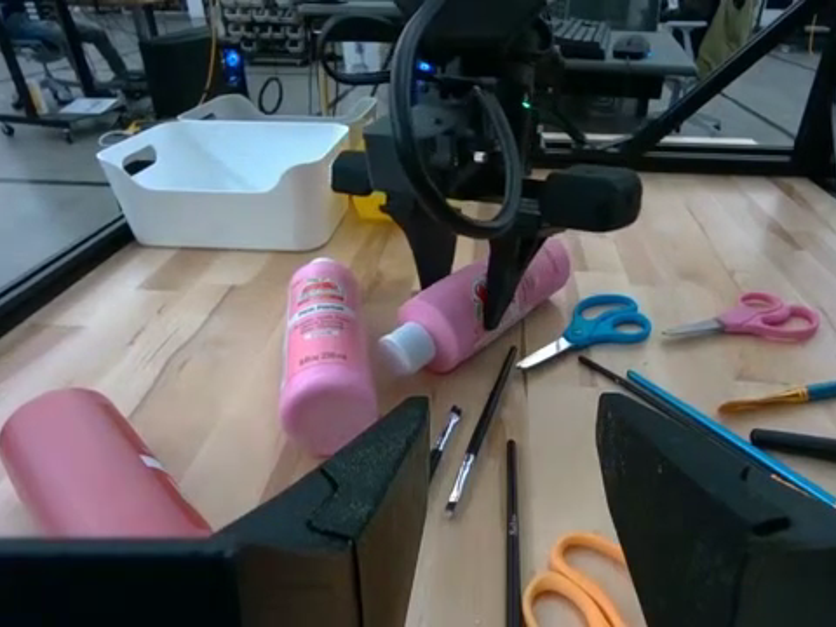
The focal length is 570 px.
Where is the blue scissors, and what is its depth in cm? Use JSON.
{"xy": [601, 330], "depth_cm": 39.3}
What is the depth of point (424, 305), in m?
0.341
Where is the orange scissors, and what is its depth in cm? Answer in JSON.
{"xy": [561, 580], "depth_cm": 23.4}
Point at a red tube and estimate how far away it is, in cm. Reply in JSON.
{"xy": [94, 485], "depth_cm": 21.3}
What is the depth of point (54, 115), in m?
3.598
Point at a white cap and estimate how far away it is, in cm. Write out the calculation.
Pixel: (408, 345)
Edge pixels: (386, 362), (429, 335)
Size in the image = √((429 − 386)² + (362 − 335)²) = 51 px
Actual size ≈ 3.0 cm
Depth = focal length × actual size ÷ size in the image = 570 × 3.0 ÷ 51 = 33.5 cm
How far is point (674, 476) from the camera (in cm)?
7.5
